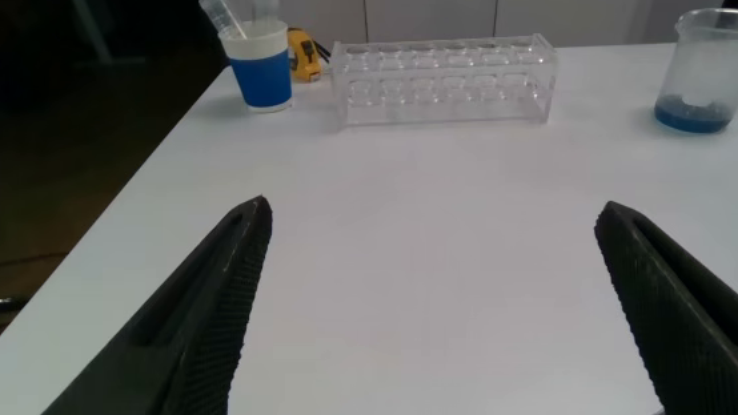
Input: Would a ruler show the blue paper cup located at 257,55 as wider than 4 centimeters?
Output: Yes.
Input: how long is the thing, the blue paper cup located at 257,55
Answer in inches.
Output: Roughly 3.8 inches.
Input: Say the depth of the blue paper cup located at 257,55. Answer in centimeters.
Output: Roughly 48.0 centimeters.
